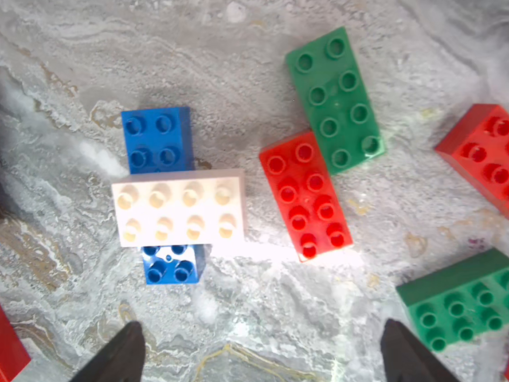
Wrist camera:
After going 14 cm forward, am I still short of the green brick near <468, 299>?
no
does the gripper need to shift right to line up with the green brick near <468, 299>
yes
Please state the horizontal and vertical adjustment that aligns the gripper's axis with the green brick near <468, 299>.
right: 11.8 cm, down: 5.0 cm
